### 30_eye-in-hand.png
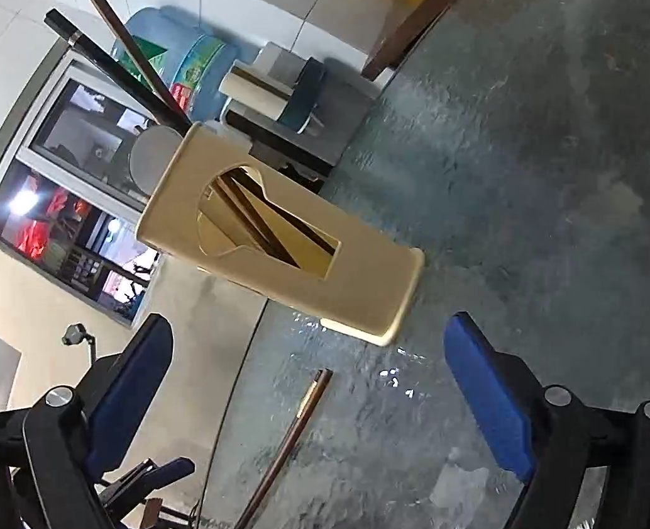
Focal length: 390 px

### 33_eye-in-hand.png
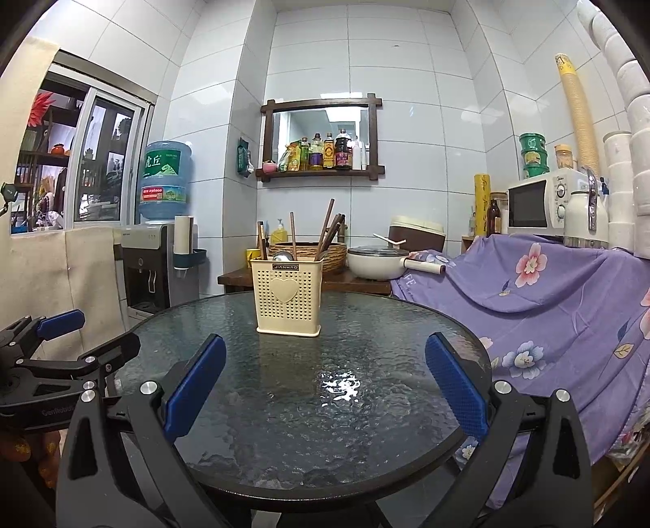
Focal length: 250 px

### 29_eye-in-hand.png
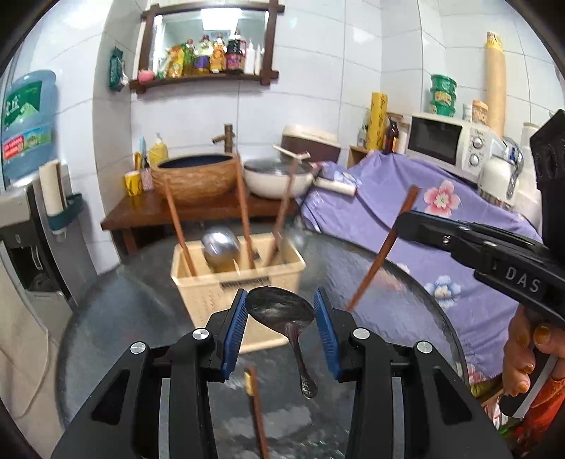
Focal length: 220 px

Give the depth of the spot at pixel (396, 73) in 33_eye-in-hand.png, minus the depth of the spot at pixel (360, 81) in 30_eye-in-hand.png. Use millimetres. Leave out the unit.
299
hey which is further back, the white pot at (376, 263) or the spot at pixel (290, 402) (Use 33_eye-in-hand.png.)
white pot at (376, 263)
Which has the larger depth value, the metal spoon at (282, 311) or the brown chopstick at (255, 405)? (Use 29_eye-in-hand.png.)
brown chopstick
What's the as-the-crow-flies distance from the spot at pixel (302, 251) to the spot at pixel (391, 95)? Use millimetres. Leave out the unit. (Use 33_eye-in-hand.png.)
1175
